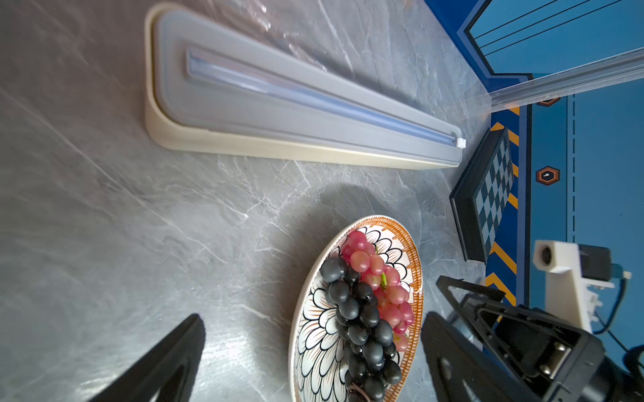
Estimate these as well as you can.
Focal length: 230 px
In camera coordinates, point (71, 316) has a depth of 121mm.
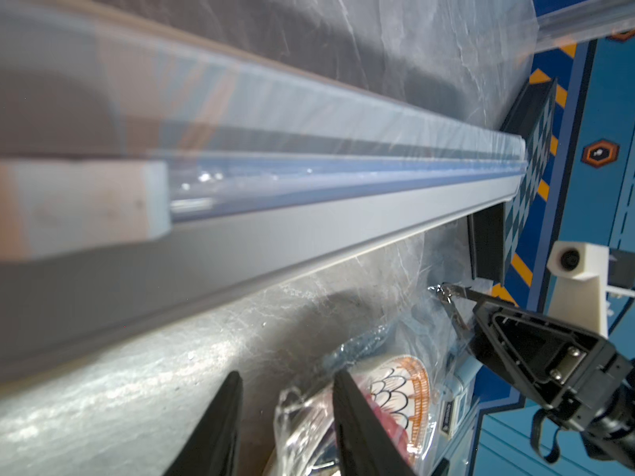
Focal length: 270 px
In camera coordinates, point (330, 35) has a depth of 149mm.
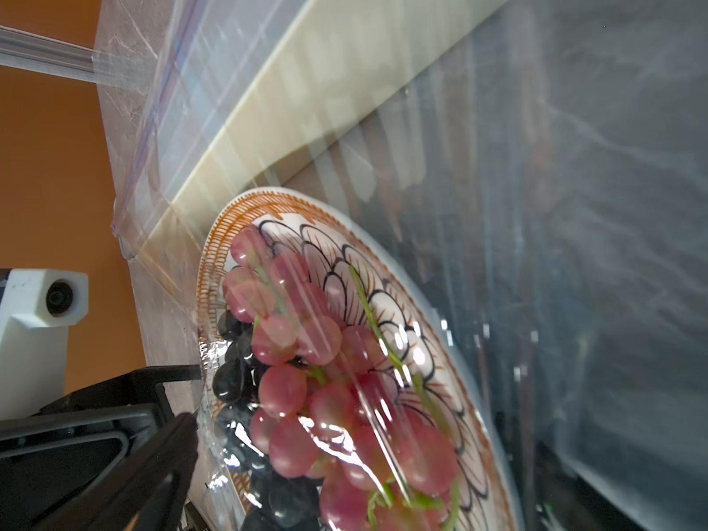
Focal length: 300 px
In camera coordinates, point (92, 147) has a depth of 558mm.
